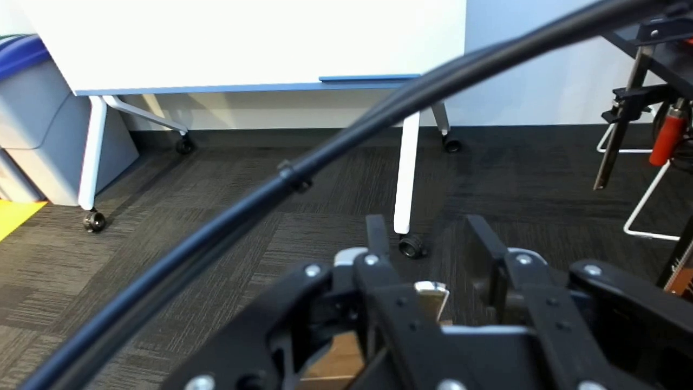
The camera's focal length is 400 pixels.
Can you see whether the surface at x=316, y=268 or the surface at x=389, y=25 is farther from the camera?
The farther one is the surface at x=389, y=25.

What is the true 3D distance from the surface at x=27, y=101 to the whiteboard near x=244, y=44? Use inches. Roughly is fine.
Estimated: 35 inches.

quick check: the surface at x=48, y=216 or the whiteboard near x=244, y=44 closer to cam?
The whiteboard near x=244, y=44, it seems.

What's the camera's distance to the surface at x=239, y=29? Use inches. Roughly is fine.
It's roughly 48 inches from the lens.

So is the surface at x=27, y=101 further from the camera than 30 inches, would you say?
Yes.

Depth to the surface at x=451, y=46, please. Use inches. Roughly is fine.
Looks like 45 inches.

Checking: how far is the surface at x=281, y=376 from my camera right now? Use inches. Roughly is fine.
4 inches.

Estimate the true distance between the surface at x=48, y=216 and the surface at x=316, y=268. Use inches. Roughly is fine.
It comes to 78 inches.

